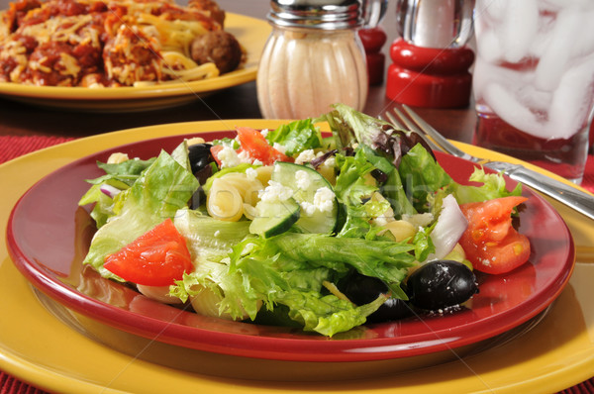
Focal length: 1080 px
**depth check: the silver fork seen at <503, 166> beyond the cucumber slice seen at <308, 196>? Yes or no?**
Yes

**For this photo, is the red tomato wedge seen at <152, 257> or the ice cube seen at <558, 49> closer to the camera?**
The red tomato wedge

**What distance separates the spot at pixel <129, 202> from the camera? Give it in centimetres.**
Approximately 48.4 centimetres

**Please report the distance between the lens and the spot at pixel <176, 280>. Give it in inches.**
Approximately 17.1 inches

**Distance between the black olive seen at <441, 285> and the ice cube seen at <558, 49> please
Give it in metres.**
Approximately 0.256 metres

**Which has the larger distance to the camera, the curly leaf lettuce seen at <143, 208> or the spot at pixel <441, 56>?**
The spot at pixel <441, 56>

